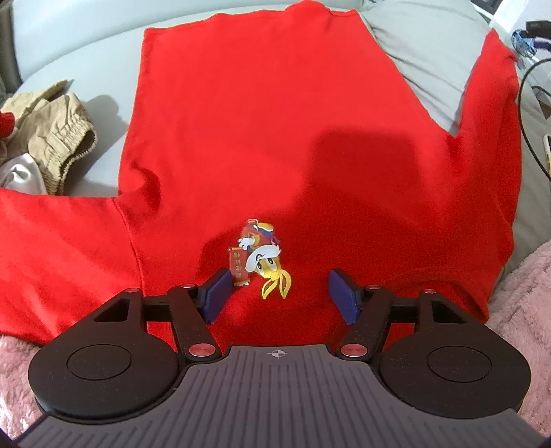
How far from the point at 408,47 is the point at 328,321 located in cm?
42.4

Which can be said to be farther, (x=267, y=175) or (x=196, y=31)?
(x=196, y=31)

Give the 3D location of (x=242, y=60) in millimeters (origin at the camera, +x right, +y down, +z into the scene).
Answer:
(-50, -210, 283)

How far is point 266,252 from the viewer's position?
16.5 centimetres

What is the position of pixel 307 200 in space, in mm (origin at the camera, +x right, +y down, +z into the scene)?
(20, -18, 202)

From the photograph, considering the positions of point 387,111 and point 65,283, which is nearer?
point 65,283

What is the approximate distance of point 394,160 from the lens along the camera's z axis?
9.12 inches

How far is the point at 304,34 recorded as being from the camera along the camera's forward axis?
0.317 metres

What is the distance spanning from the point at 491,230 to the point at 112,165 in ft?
1.310

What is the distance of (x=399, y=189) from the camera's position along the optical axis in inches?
8.53

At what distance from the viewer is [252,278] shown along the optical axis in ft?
0.533

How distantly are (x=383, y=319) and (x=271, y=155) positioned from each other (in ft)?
0.580

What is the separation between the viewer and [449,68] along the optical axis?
278mm

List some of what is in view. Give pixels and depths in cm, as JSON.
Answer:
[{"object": "red long-sleeved cotton shirt", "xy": [268, 138], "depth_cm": 23.1}]

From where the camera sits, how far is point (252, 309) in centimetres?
15.9

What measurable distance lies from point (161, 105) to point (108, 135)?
7.3 cm

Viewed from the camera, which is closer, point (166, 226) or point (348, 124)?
point (166, 226)

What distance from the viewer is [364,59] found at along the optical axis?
1.005ft
